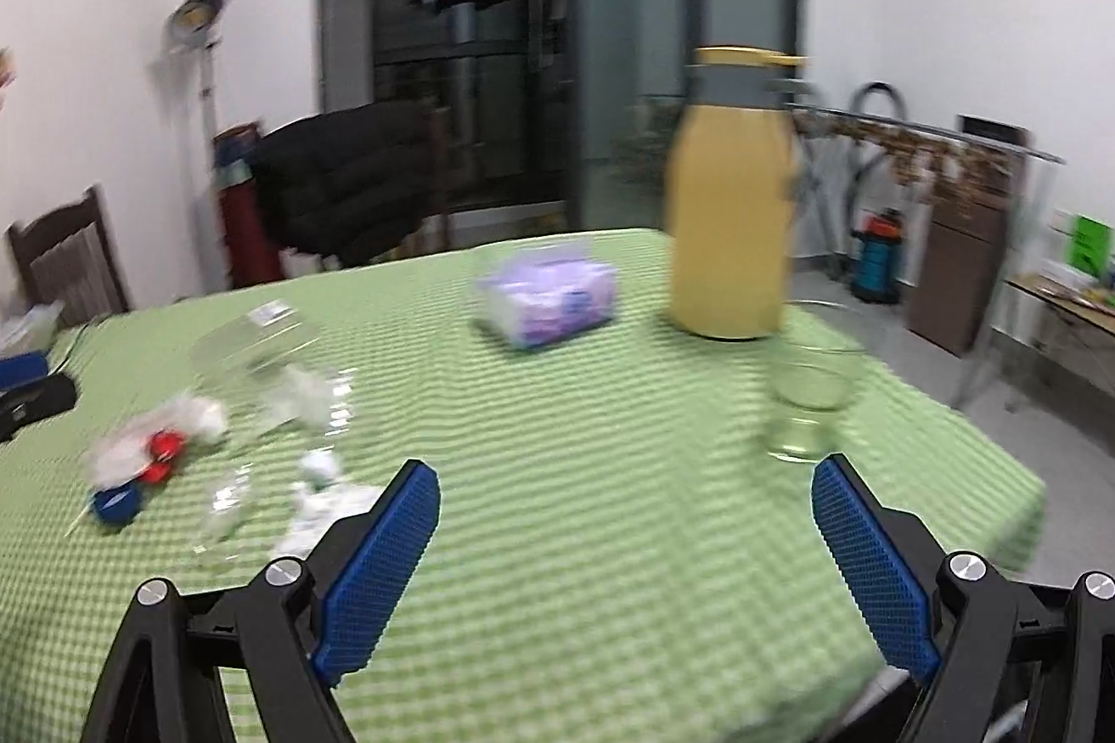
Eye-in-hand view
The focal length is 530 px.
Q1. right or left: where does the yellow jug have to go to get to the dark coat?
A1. Left.

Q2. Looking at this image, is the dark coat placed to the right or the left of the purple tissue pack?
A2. Left.

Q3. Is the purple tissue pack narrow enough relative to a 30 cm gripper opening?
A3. Yes.

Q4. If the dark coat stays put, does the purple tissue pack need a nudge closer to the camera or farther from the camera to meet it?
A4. Farther.

